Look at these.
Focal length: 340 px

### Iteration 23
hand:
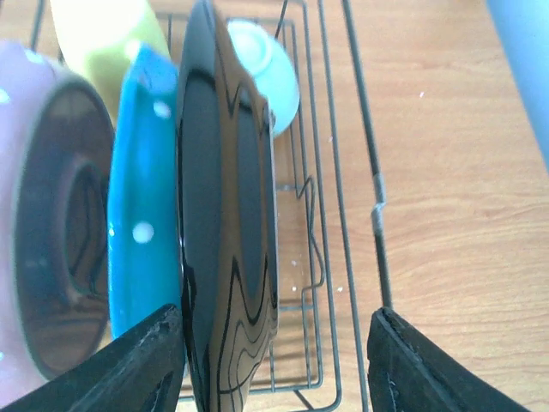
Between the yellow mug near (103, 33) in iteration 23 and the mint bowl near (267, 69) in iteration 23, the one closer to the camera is the yellow mug.

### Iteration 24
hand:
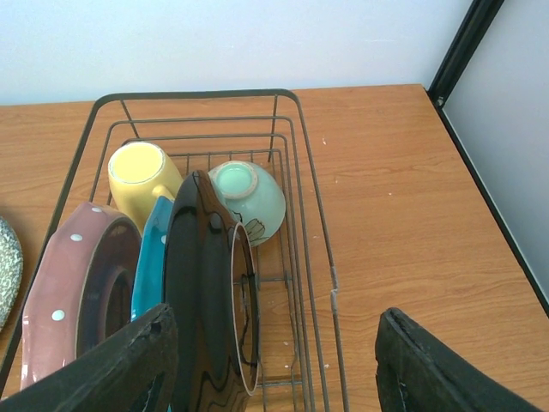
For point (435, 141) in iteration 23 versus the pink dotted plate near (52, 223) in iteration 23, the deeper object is point (435, 141) in iteration 23.
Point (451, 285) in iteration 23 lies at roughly 32.3 centimeters from the camera.
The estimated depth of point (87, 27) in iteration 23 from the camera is 21.7 centimeters.
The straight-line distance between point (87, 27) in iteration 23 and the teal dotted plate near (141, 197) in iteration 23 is 18.0 centimeters.
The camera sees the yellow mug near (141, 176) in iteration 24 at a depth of 33.5 centimeters.
